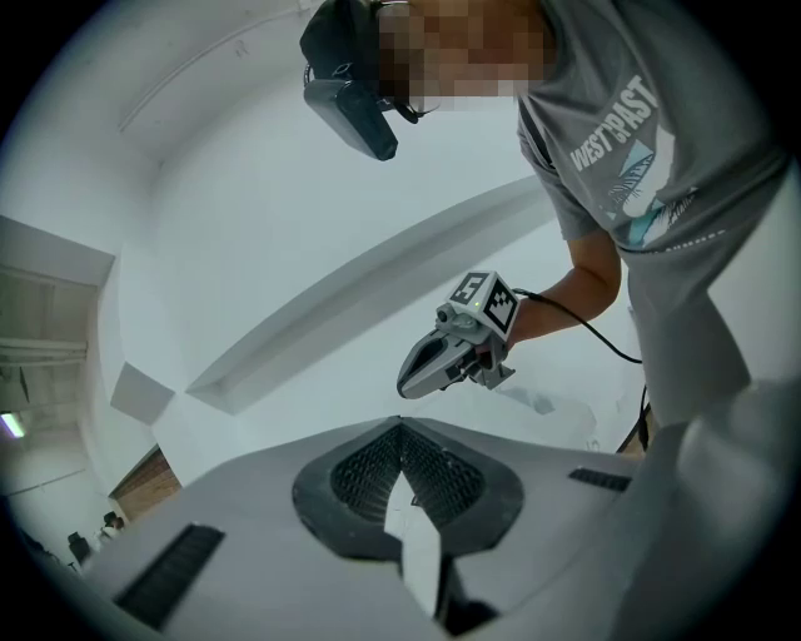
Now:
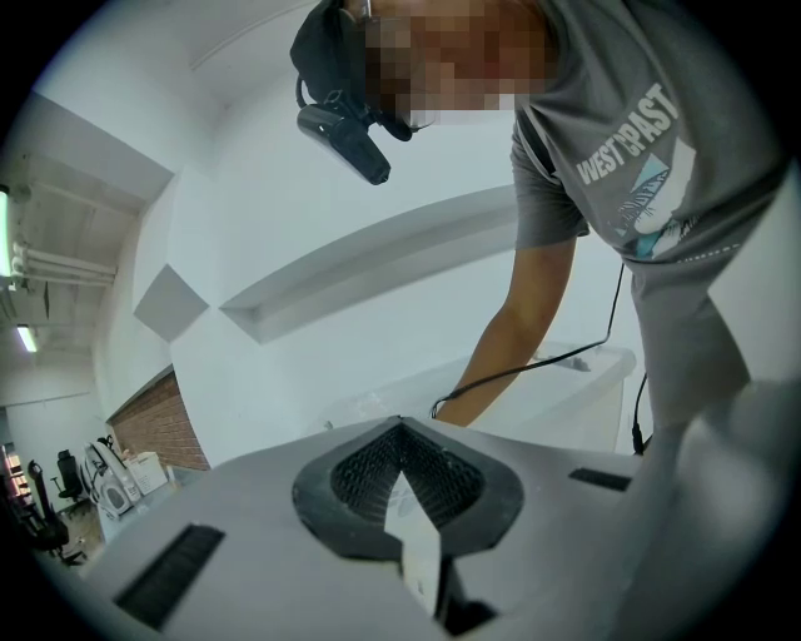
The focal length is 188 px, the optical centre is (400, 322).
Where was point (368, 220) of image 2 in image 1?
[306, 280]
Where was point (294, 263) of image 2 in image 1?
[245, 336]
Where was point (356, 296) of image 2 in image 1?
[316, 352]
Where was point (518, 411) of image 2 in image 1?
[505, 429]
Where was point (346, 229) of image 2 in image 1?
[286, 294]
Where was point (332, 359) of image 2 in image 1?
[308, 420]
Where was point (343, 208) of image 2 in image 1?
[279, 271]
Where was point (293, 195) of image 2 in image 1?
[229, 263]
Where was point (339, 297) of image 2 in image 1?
[300, 356]
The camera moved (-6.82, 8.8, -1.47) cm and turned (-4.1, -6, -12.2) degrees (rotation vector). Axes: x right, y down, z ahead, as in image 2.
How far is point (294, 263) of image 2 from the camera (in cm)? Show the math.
In image 1: (245, 336)
Lens distortion: too large to triangulate
Depth ≈ 47.2 cm
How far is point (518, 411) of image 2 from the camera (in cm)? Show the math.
In image 1: (505, 429)
Lens distortion: too large to triangulate
Depth ≈ 51.3 cm
